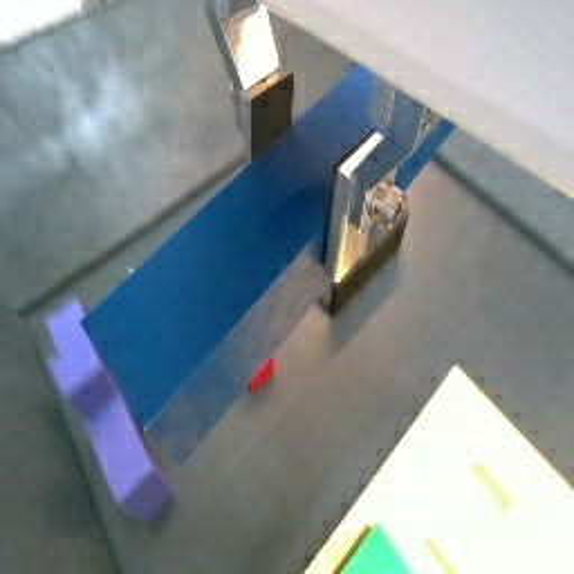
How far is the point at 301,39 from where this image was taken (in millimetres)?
675

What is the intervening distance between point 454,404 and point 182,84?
42.9 cm

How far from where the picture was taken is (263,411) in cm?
35.5

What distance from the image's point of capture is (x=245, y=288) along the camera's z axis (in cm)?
12.5

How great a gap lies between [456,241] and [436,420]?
8.84 inches

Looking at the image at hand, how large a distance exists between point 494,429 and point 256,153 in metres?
0.268

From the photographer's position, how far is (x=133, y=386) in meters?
0.111

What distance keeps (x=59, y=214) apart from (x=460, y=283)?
1.589ft

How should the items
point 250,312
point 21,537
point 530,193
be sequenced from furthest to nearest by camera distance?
point 530,193 > point 21,537 > point 250,312

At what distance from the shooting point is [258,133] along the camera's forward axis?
0.151 m

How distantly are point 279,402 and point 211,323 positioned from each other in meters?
0.253

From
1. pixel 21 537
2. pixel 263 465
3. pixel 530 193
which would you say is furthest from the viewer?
pixel 530 193

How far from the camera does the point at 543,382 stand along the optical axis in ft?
1.203

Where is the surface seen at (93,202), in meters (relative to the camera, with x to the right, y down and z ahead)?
(-0.230, -0.080, 0.429)

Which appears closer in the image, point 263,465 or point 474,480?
point 474,480

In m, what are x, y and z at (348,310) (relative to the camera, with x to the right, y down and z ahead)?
(0.079, 0.018, 0.407)

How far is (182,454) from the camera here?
0.450 ft

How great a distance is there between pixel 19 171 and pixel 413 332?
462 mm

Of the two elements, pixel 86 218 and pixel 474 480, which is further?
pixel 86 218

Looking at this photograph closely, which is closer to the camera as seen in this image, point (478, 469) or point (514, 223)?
point (478, 469)

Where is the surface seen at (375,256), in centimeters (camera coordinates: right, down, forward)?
(10.9, -2.8, 40.0)

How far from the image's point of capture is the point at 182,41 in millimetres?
462

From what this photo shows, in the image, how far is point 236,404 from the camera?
0.358 meters
